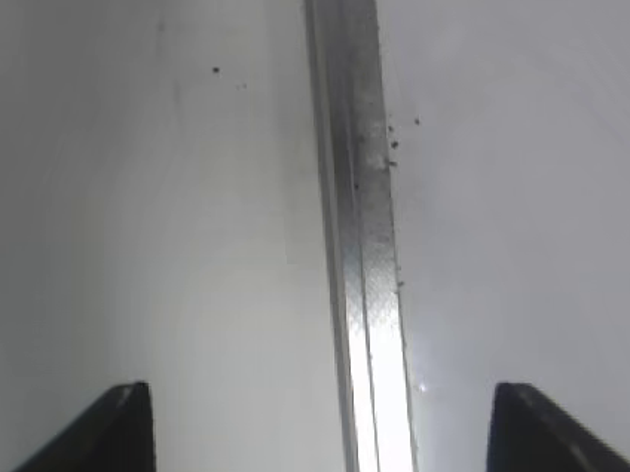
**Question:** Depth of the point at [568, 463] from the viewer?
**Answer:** 9.1 centimeters

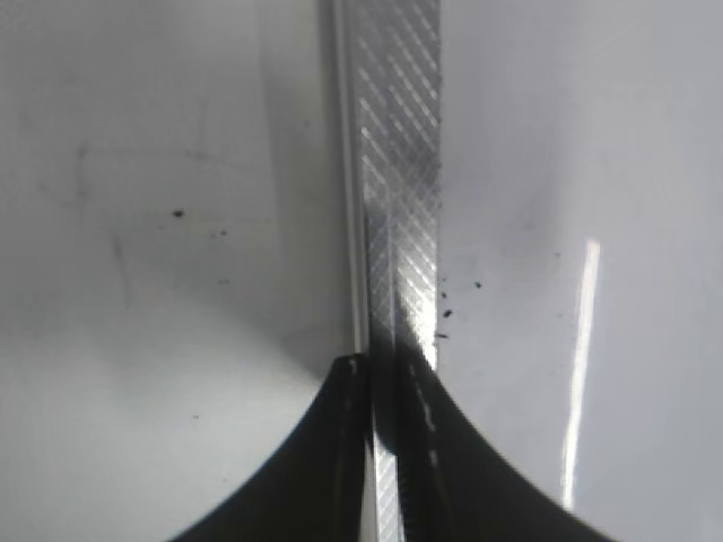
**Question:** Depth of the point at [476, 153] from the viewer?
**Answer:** 10.5 centimeters

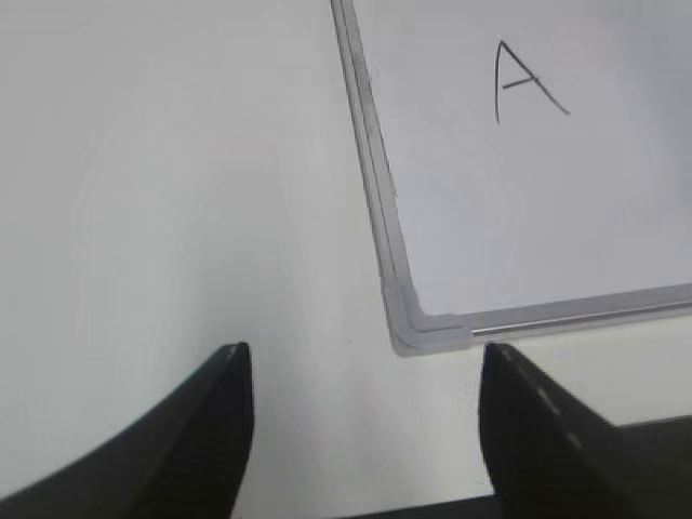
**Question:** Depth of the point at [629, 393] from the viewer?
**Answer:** 31.9 centimeters

